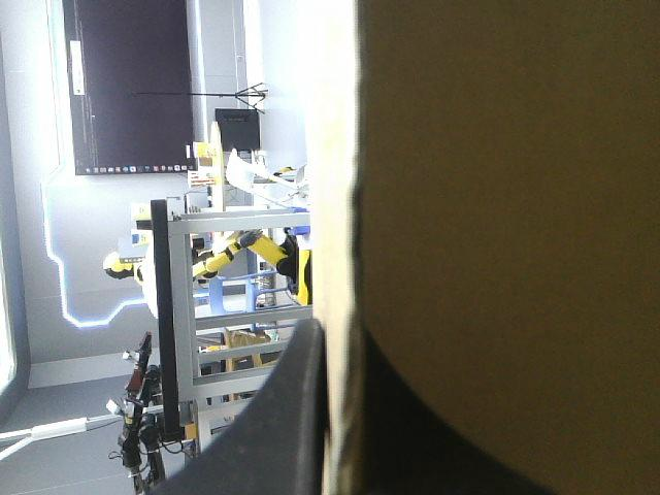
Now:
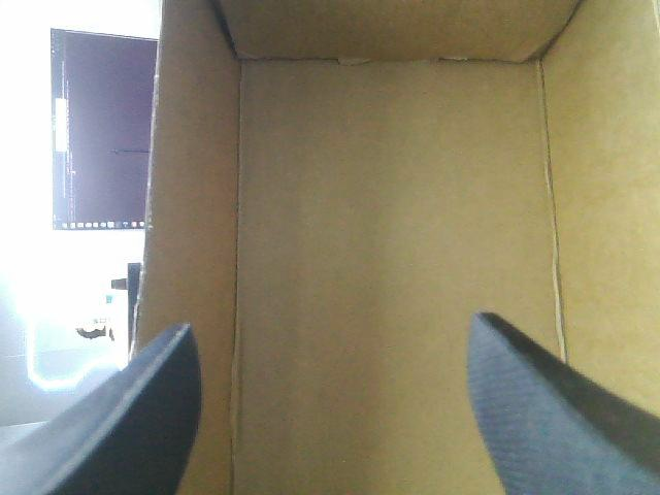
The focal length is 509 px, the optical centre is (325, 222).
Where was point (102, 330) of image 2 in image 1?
[130, 270]
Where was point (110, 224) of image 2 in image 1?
[132, 168]
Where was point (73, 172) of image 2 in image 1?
[93, 116]
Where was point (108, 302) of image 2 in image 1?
[135, 242]
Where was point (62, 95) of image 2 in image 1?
[76, 37]
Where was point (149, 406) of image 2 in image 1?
on the gripper
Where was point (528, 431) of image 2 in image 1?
on the gripper
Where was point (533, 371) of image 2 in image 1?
on the gripper
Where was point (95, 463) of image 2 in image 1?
on the gripper
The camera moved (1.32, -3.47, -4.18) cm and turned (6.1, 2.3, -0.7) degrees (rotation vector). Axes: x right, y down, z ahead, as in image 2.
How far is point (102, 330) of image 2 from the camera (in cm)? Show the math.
Same point in image 1: (130, 270)
Lens distortion: small
Corrected for the turn = (130, 270) rotated by (-6.1, -2.3, 0.7) degrees = (102, 324)
Disparity in y = 324 - 330 = -6 px, too small to triangulate
Depth ≈ 268.3 cm
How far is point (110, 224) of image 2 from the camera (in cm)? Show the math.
Same point in image 1: (132, 168)
Lens distortion: small
Corrected for the turn = (132, 168) rotated by (-6.1, -2.3, 0.7) degrees = (110, 219)
Disparity in y = 219 - 224 = -5 px, too small to triangulate
Depth ≈ 427.3 cm
